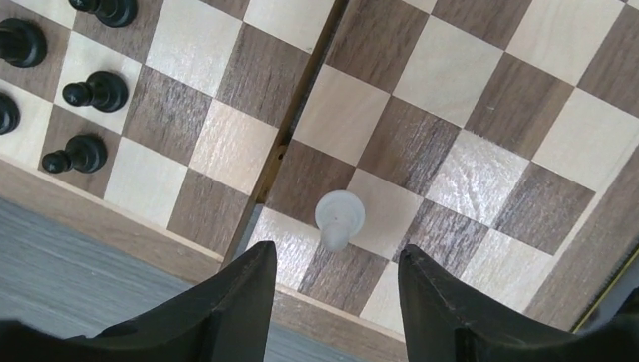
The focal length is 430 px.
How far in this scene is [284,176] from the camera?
0.573 ft

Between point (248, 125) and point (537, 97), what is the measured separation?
0.109m

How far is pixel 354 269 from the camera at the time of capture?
0.597ft

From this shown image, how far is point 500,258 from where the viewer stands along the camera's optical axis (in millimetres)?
173

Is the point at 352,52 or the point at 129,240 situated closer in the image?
the point at 352,52

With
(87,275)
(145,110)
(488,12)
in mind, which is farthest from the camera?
(87,275)

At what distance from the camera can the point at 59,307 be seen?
23.8 centimetres

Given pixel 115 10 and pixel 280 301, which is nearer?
pixel 115 10

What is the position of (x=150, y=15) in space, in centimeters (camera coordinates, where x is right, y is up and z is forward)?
(-6.3, 6.1, 16.5)

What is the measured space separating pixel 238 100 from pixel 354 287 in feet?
0.298

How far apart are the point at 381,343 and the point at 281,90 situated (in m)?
0.118

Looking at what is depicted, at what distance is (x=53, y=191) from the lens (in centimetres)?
19.1

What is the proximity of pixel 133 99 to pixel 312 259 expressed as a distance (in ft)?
0.317

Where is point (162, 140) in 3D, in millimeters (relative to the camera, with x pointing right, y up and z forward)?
(-63, 16, 178)

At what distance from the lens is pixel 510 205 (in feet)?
0.549

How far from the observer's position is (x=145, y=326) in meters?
0.076

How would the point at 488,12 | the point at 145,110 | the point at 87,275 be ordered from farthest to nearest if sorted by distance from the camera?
the point at 87,275 → the point at 145,110 → the point at 488,12

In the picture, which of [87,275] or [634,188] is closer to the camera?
[634,188]

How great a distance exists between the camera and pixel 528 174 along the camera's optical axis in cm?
16.3

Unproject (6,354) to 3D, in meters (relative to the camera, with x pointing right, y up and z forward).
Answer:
(-0.026, -0.014, 0.036)

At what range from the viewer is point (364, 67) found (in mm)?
160

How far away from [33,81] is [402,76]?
146 mm

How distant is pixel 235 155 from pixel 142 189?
4.4 centimetres
